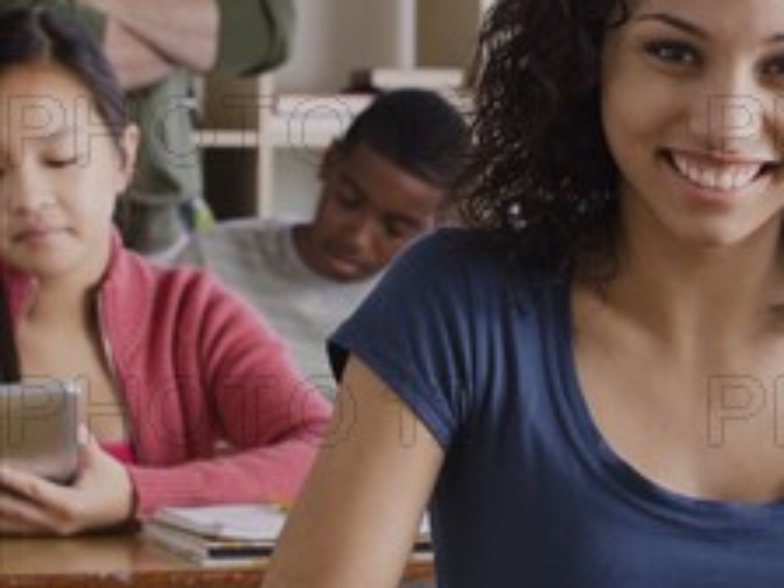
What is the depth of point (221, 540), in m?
4.488
